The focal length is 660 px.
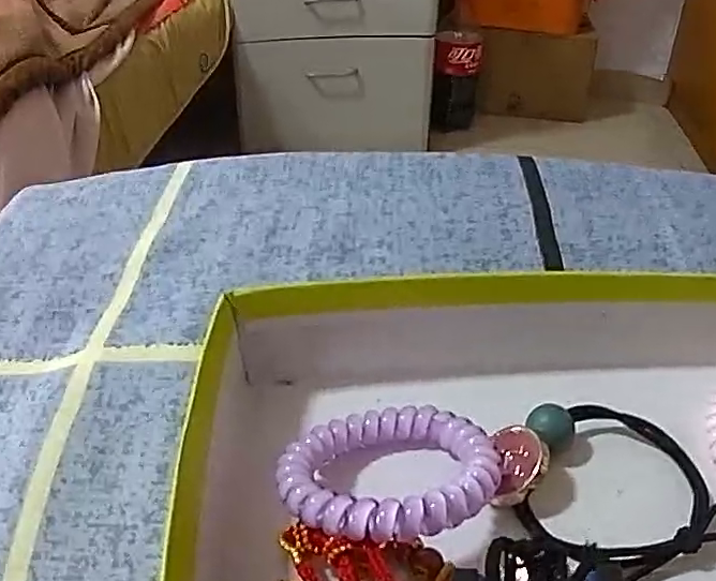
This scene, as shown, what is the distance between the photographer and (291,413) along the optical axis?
0.597ft

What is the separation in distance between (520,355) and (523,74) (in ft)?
4.54

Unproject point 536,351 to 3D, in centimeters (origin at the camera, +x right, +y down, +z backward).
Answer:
(5.1, 1.7, -18.3)

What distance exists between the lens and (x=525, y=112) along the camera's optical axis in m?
1.49

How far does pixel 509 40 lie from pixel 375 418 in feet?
4.54

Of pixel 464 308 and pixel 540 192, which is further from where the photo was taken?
pixel 540 192

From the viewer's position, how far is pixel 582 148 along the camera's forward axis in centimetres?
139.9

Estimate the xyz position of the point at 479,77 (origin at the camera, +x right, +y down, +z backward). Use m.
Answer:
(0.251, -0.491, -1.439)

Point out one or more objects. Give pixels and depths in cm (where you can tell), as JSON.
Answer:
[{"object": "green bead", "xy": [551, 425], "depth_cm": 15.9}, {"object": "purple coil tie", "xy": [387, 472]}]

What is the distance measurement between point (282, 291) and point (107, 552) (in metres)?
0.08

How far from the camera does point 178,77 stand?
3.369ft

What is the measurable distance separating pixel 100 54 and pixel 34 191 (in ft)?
2.11

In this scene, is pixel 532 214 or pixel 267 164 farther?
pixel 267 164

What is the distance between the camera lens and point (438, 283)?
17.6 centimetres

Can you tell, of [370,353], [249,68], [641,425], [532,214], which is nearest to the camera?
[641,425]

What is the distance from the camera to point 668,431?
0.17 metres

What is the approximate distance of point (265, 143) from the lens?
4.384ft

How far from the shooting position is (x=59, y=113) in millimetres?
709
